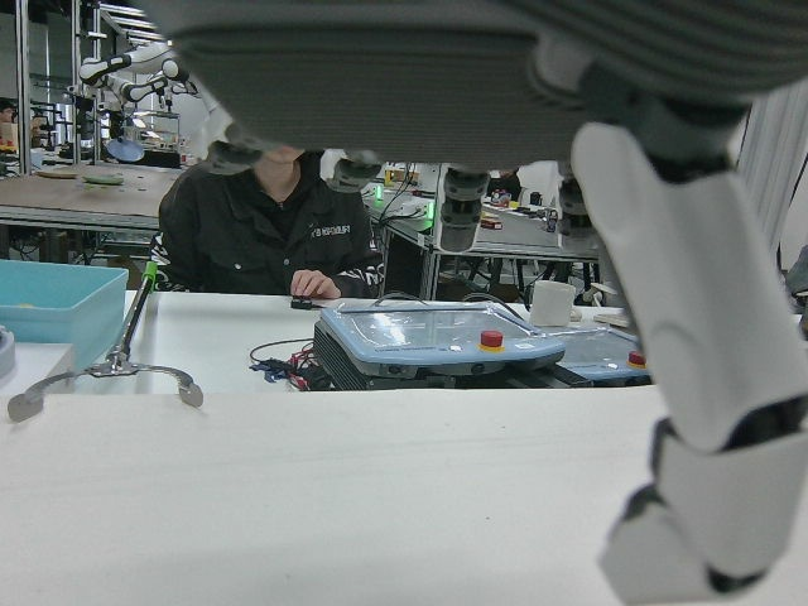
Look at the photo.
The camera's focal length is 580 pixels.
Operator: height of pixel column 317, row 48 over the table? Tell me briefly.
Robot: Relative to the table, the height of pixel column 317, row 48 is 26.1 cm.
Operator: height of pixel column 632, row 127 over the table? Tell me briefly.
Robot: Pixel column 632, row 127 is 25.6 cm above the table.
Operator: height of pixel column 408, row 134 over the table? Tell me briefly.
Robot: Relative to the table, the height of pixel column 408, row 134 is 25.2 cm.
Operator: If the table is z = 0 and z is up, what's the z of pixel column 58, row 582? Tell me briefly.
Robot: Relative to the table, the height of pixel column 58, row 582 is 0.0 cm.
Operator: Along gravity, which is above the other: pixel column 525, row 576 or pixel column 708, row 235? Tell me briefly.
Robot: The one that's higher is pixel column 708, row 235.
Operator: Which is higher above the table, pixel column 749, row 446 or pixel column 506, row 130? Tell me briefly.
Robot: Of pixel column 749, row 446 and pixel column 506, row 130, pixel column 506, row 130 is higher.
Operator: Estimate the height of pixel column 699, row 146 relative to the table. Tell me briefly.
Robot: Measured up from the table, pixel column 699, row 146 is at 25.4 cm.
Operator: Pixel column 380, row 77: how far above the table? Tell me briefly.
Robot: Relative to the table, the height of pixel column 380, row 77 is 25.9 cm.
